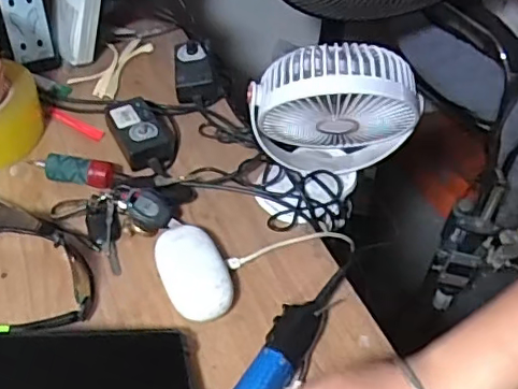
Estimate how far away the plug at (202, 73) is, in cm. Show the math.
Edge pixels: (199, 42), (199, 104)
True span across the view ≈ 7.6 cm
Span in the image = 104 − 42 = 62 px
Focal length ≈ 620 px
Depth = focal length × true span / span in the image = 620 × 7.6 / 62 = 76.0 cm
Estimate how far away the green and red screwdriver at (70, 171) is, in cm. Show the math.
Edge pixels: (32, 162), (117, 176)
True span across the view ≈ 9.0 cm
Span in the image = √((117 − 32)² + (176 − 162)²) = 86 px
Depth = focal length × true span / span in the image = 620 × 9.0 / 86 = 64.9 cm
